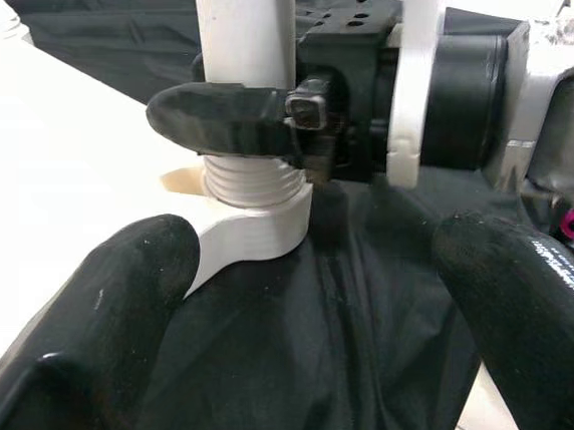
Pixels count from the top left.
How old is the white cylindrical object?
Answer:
The photo does not show how old the white cylindrical object is, so its age cannot be determined.
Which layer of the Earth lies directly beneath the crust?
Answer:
The mantle
how far away is the spot at (474, 280) from the camera in this shot
I need it in inches. A rough figure will do. Reply in plain English.
Answer:
The depth is 3 inches.
The threaded collar near (251, 183): more than 10 inches from the lens or not?
Answer:
No.
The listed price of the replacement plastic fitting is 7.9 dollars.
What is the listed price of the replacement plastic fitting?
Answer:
The listed price of the replacement plastic fitting is 7.9 dollars.
Is distance camera to the spot at (466, 310) smaller than 2.1 inches?
Answer:
No.
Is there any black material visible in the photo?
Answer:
Yes, black material is visible in the photo.
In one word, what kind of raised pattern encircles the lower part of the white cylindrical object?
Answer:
Ridges
